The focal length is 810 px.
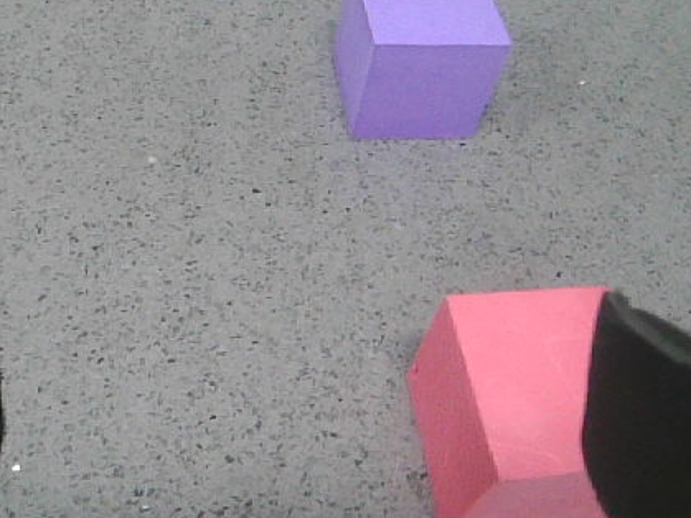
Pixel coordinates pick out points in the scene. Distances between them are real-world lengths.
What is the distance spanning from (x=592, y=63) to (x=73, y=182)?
0.915ft

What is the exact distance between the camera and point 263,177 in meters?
0.36

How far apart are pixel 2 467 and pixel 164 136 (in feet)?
0.52

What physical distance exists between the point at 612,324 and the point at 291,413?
0.697 feet

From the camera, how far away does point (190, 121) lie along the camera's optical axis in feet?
1.21

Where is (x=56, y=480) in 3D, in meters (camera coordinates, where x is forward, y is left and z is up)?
(0.271, 0.095, -0.073)

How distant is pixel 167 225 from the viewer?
33.5cm

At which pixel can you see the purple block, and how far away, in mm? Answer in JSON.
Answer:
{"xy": [421, 45], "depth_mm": 335}

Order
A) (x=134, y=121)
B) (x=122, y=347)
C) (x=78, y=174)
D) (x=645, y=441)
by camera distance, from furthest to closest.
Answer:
1. (x=134, y=121)
2. (x=78, y=174)
3. (x=122, y=347)
4. (x=645, y=441)

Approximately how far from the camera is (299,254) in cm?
33.7

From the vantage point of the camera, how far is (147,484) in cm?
27.6

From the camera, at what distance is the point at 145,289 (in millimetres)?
316

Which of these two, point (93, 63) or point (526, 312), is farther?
point (93, 63)

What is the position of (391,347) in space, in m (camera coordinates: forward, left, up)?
(0.320, -0.018, -0.034)

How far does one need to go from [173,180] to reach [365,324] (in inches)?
4.13

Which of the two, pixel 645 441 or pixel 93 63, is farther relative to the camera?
pixel 93 63

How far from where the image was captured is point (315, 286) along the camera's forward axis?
32.9cm

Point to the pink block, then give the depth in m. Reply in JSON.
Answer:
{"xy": [512, 404], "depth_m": 0.248}

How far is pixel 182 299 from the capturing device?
31.6cm
